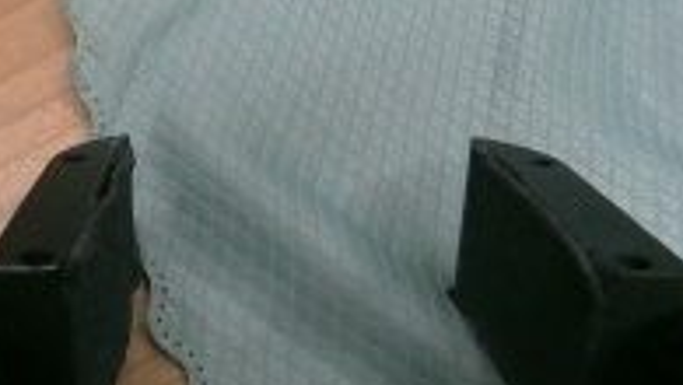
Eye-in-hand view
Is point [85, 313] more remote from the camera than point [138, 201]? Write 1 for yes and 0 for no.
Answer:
0
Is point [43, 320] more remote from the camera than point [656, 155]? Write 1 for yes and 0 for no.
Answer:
0
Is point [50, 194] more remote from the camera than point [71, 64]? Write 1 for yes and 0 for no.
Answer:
0
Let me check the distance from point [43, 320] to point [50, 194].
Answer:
1.7cm
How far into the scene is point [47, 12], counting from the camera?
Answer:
12.3cm
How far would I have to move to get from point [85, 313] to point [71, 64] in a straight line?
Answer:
6.2cm
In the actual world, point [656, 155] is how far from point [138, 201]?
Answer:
8.2cm
